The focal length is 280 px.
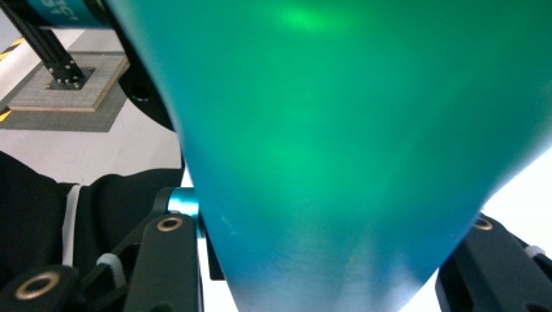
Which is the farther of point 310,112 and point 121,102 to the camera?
point 121,102

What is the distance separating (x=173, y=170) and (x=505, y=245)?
14.62 inches

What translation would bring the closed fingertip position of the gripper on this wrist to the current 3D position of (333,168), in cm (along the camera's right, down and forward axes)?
(0.1, -0.4, -6.7)

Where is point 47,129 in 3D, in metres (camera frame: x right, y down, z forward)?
(-0.988, -0.112, 1.215)

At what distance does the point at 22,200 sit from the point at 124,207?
0.093 m

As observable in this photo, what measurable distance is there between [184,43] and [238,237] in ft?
0.147

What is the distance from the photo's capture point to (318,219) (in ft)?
0.176

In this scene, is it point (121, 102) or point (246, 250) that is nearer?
point (246, 250)

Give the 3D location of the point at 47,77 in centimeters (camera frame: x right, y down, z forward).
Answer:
(-116.5, -39.9, 143.3)

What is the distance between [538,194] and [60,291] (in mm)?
323

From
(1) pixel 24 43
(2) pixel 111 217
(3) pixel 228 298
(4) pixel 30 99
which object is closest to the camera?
(3) pixel 228 298

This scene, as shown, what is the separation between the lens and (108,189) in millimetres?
353

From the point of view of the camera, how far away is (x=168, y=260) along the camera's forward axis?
0.061 meters

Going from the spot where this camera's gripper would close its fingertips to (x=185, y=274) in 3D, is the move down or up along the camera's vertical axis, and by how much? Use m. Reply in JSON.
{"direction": "down", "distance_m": 0.018}

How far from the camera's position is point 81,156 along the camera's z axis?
1111 millimetres

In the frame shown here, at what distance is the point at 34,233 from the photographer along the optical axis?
0.287 meters

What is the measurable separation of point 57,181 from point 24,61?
0.961 m

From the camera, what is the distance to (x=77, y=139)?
1169 mm

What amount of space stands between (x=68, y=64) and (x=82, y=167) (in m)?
0.636

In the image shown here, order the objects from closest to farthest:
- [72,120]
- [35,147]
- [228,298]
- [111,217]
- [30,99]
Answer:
[228,298] → [111,217] → [35,147] → [72,120] → [30,99]

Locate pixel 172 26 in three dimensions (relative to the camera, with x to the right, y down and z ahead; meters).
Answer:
(-0.014, -0.018, 0.039)

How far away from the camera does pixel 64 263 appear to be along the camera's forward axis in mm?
299

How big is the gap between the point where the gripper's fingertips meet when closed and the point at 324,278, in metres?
0.050

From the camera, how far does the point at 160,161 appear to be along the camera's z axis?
42.63 inches

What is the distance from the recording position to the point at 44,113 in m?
1.277

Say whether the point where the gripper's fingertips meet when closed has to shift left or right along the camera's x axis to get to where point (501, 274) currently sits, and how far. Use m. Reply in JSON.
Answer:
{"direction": "right", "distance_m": 0.037}

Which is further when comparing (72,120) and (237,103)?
(72,120)
